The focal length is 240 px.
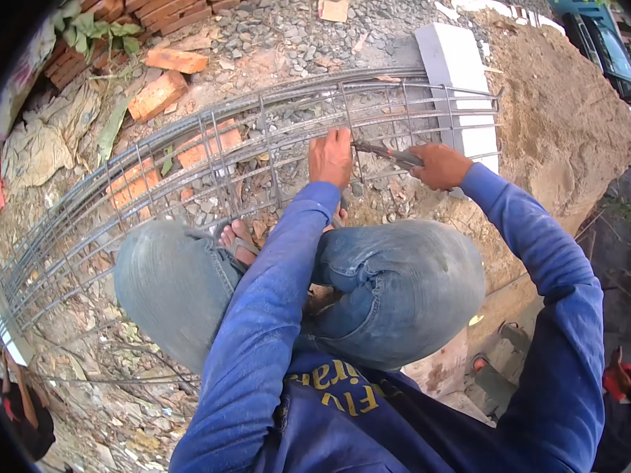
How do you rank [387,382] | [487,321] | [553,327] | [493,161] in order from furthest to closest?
[487,321] > [493,161] > [387,382] > [553,327]

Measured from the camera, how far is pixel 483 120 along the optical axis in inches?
22.35

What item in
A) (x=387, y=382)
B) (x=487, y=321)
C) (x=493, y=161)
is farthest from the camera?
(x=487, y=321)

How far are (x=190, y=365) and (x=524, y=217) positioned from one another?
45.9cm

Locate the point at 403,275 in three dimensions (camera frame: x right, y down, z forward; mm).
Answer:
(78, 35, 205)

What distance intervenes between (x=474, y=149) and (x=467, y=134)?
58 mm

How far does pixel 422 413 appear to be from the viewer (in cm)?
19.5

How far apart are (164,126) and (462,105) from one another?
807 millimetres

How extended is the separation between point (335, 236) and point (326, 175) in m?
0.115

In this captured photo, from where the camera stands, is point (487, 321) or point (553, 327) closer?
point (553, 327)

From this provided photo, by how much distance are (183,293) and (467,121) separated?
77.5 centimetres

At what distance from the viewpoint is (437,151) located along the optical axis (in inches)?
12.89

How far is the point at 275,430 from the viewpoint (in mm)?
185

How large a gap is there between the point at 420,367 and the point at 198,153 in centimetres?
106.7

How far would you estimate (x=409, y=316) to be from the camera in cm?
20.2

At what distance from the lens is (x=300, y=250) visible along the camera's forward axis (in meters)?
0.337

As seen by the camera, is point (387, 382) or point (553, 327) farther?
point (387, 382)

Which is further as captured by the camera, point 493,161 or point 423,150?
point 493,161

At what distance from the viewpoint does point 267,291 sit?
0.278 m

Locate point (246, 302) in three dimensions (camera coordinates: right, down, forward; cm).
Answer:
(-7.9, 7.4, 26.0)

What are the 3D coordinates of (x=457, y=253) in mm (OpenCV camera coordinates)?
(130, 14, 196)

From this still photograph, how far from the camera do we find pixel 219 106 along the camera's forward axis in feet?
1.581

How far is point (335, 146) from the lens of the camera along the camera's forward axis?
42.0 cm
